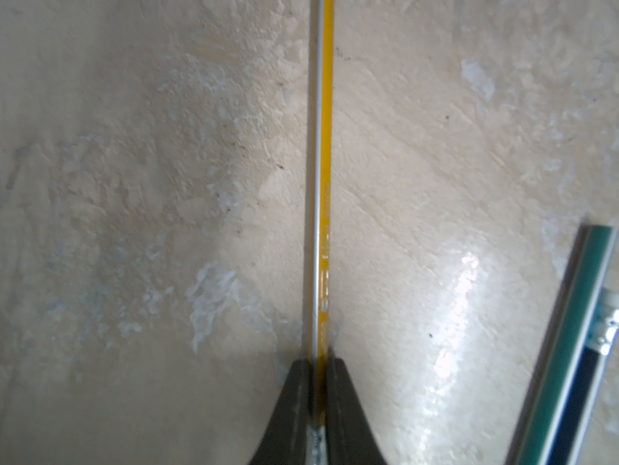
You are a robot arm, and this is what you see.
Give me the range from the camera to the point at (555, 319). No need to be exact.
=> About 8 centimeters.
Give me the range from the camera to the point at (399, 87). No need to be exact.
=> About 8 centimeters.
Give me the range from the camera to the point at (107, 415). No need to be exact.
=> About 9 centimeters.
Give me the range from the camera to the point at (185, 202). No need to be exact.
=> About 9 centimeters.
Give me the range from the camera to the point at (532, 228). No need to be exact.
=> About 8 centimeters.
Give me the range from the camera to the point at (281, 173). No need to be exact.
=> About 9 centimeters.
